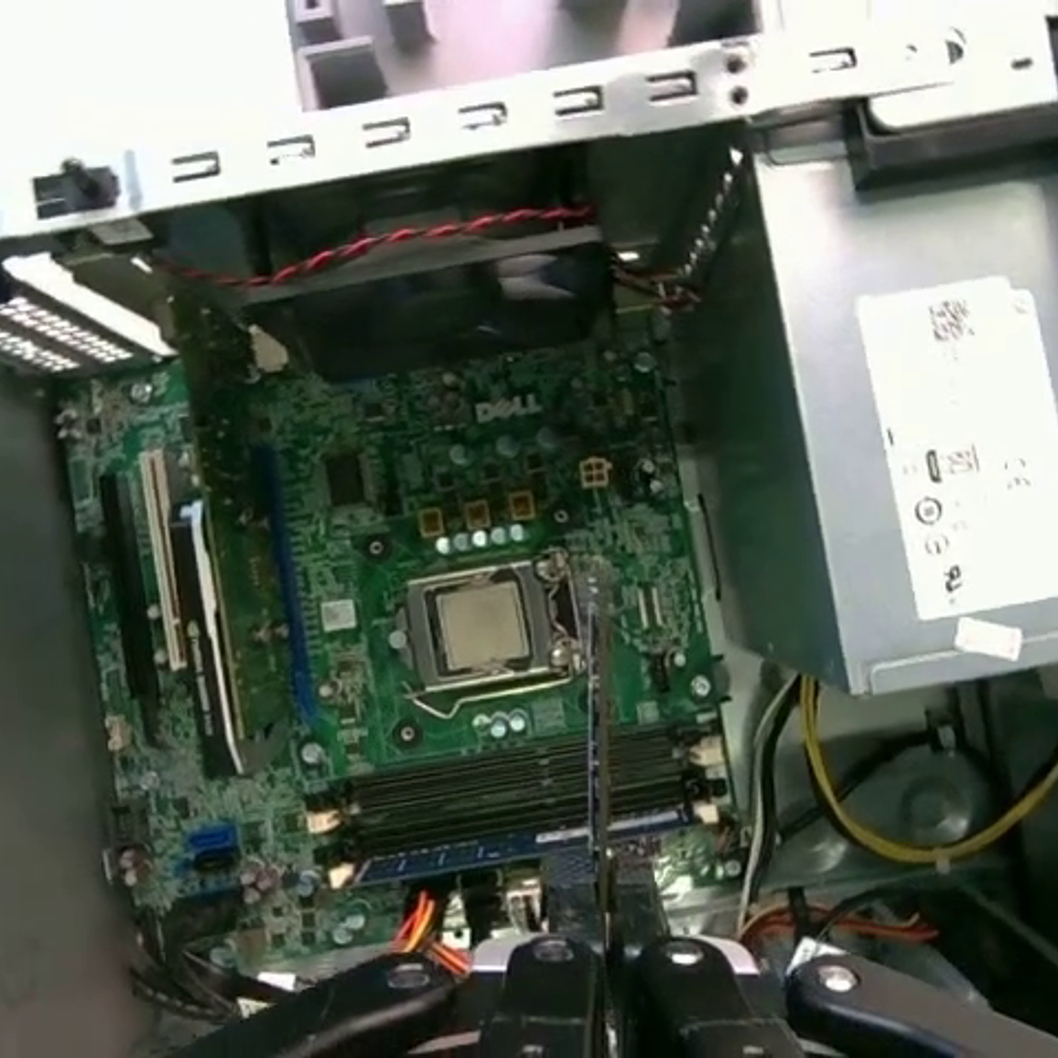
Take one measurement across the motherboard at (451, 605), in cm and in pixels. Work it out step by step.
True size ≈ 24.1 cm
Edges: (94, 646), (695, 578)
Size in the image = √((695 - 94)² + (646 - 578)²) = 605 px
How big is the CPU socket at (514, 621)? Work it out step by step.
True size ≈ 6.6 cm
Edges: (407, 637), (573, 613)
Size in the image = √((573 - 407)² + (637 - 613)²) = 168 px
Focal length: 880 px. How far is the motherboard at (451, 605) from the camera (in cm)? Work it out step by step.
Depth = focal length · true size / size in the image = 880 · 24.1 / 605 = 35.1 cm
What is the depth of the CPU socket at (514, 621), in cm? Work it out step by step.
Depth = focal length · true size / size in the image = 880 · 6.6 / 168 = 34.6 cm
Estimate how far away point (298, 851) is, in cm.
34.4
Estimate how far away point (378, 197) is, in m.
0.207
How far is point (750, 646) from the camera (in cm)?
31.5
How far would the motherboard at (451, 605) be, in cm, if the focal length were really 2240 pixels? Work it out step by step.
Depth = focal length · true size / size in the image = 2240 · 24.1 / 605 = 89.2 cm
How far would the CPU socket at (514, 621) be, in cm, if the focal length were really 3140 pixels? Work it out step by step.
Depth = focal length · true size / size in the image = 3140 · 6.6 / 168 = 123.4 cm
